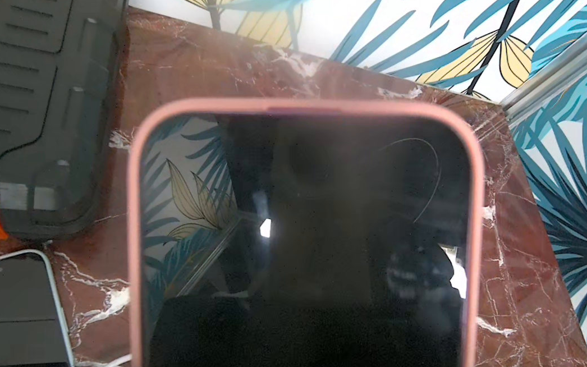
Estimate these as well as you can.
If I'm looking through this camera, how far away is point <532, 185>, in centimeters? Roughly 65.7 centimeters.
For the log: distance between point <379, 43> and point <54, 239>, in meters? Around 0.464 meters.
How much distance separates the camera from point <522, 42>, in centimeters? Somewhere near 57.7 centimeters.
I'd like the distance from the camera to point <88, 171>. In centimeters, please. It's about 27.0 centimeters away.
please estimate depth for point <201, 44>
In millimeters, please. Looks like 452 millimeters.
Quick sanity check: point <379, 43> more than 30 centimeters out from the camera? yes
